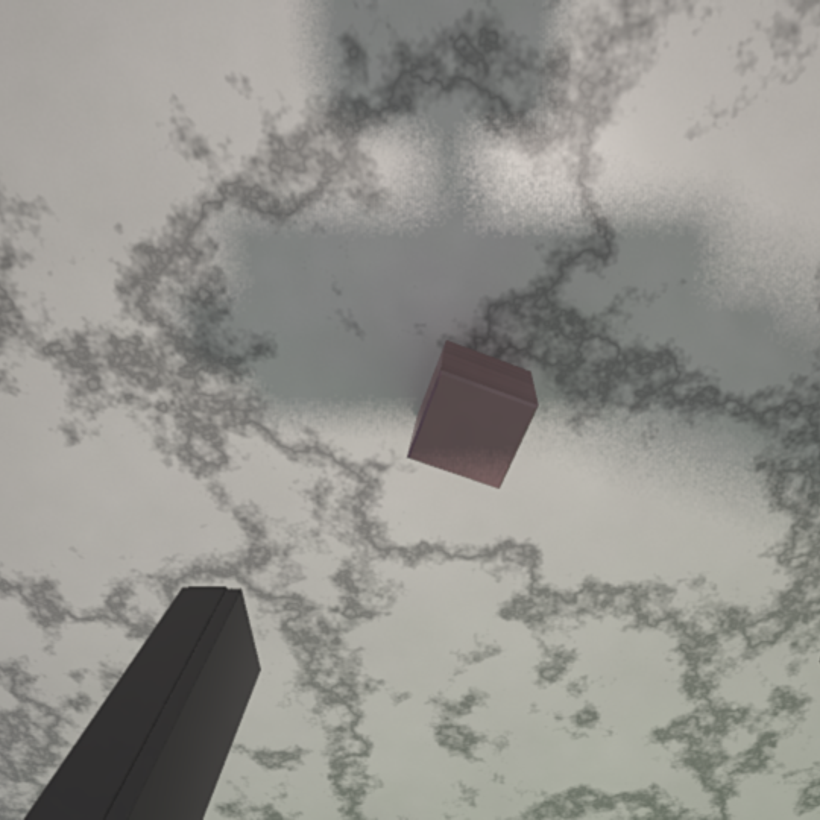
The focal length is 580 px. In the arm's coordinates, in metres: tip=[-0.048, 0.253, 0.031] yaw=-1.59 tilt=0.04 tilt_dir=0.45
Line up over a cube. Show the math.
Cube: pixel (473, 415)
Going straight down, the gripper lands at: (517, 420)
Error right in the picture ≈ -0.011 m
Error up in the picture ≈ 0.002 m
Picture right, in the arm's axes = (cos(yaw), sin(yaw)) = (cos(-1.59), sin(-1.59)) = (-0.019, -1.000)
Picture up, in the arm's axes = (-sin(yaw), cos(yaw)) = (1.000, -0.019)
Move = error right × picture right + error up × picture up = -0.011 × (-0.019, -1.000) + 0.002 × (1.000, -0.019) = (0.002, 0.011) m
Target = tip + move = (-0.048, 0.253) + (0.002, 0.011) = (-0.046, 0.264) m
Length of the move = √(0.002² + 0.011²) = 0.011 m
Lined up before the move (within 0.02 m)? 0.011 < 0.02, so yes
